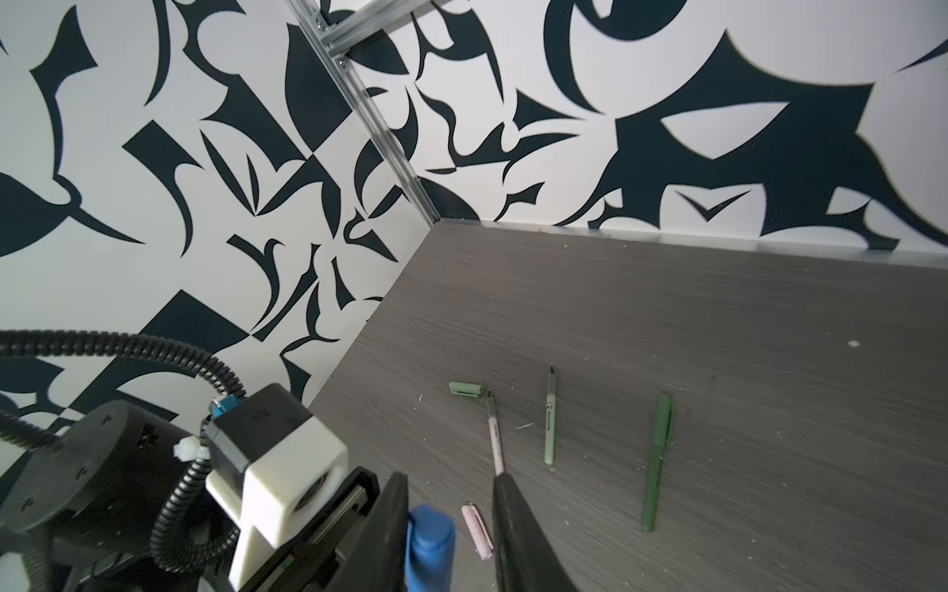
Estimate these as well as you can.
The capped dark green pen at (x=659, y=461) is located 0.365 metres from the end effector's fingertips.
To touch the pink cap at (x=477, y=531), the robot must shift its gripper 0.034 metres right, 0.326 metres down and 0.177 metres forward.
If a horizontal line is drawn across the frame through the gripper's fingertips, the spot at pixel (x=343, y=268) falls above it.
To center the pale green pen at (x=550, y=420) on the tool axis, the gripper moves 0.132 metres right and 0.241 metres down.
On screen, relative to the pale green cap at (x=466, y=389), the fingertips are lower.
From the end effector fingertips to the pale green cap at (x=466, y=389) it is 0.433 metres.
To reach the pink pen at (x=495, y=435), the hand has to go right.
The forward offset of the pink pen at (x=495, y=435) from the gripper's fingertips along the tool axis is 0.267 metres.
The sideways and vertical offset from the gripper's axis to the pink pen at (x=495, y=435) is 0.064 metres right and 0.276 metres down.
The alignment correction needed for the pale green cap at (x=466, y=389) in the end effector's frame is 0.026 metres right and 0.265 metres down.
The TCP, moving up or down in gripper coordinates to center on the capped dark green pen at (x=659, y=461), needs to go 0.220 metres down.
